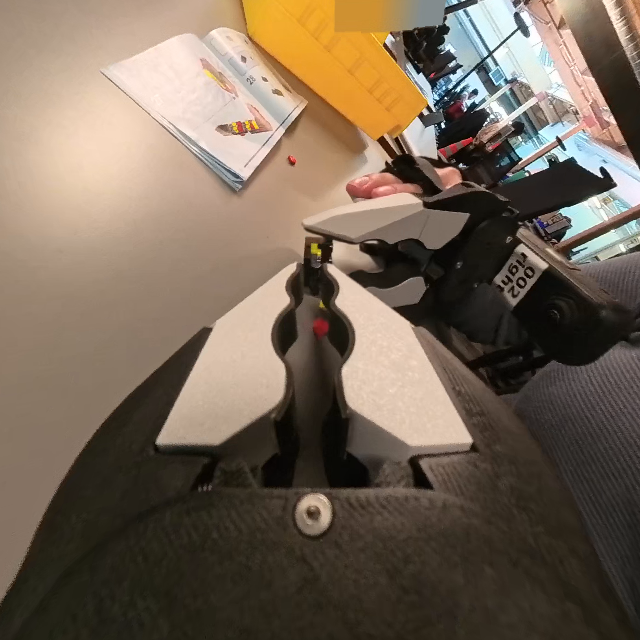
- What's the range from the camera to the spot at (241, 308)? (in metres) No need to be exact.
- It's about 0.10 metres away.
- how far away is the spot at (357, 190) from the camera in this shot
(in metres) No need to be exact.
- It's about 0.19 metres away.
- Looking at this photo, what's the depth of the spot at (401, 461)? (in metres) No need to be exact.
- Its depth is about 0.07 metres.
- Which is nearer to the camera, would you say: the spot at (315, 228) or the spot at (183, 129)?
- Looks like the spot at (315, 228).
- How far does the camera sit from the spot at (335, 215)? (in metres) No need to be exact.
- The depth is 0.15 metres.
- how far is the spot at (183, 129) from the spot at (401, 461) in real life
(in metres) No need to be exact.
- approx 0.24 metres
- the depth at the spot at (95, 550)? (in metres) No need to be exact.
- Estimated at 0.05 metres.
